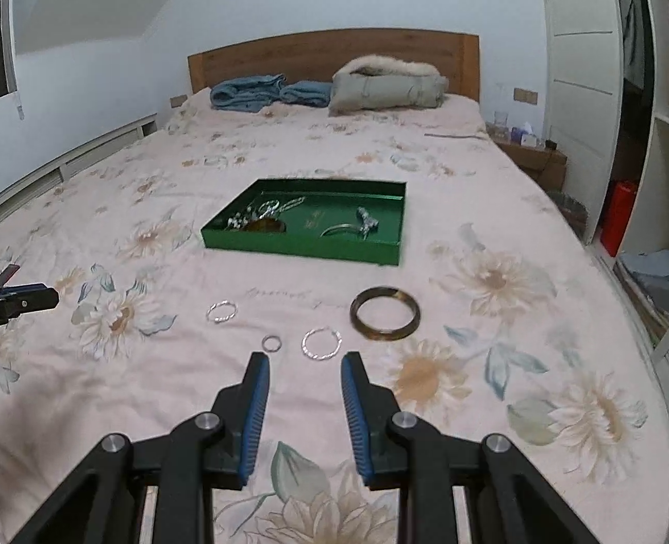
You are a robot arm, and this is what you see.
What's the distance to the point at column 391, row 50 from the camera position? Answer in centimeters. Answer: 144.1 centimeters.
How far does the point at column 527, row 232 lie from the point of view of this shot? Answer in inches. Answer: 18.1 inches.
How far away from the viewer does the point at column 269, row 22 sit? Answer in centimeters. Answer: 146.3 centimeters.
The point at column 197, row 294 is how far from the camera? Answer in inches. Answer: 14.8 inches.
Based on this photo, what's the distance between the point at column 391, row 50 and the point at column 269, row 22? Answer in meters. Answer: 0.762 meters.
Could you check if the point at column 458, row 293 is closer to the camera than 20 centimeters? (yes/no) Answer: No.
